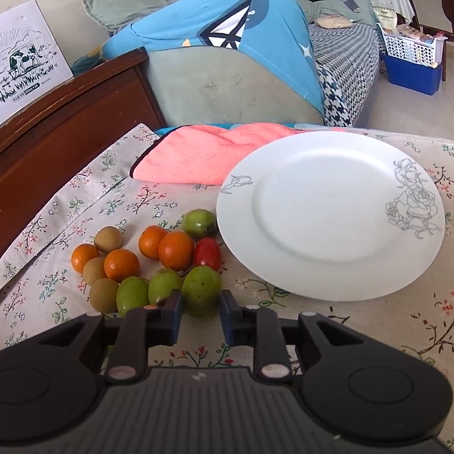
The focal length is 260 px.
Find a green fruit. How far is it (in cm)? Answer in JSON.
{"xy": [202, 287], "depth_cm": 15.1}
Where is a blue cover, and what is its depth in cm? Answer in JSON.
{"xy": [268, 30], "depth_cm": 26.3}
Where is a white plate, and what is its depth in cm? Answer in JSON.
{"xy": [327, 215], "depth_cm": 19.6}
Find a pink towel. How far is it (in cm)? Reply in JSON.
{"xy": [200, 153], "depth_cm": 30.4}
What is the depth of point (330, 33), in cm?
78.4
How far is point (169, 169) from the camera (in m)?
0.313
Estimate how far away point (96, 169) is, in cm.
38.5
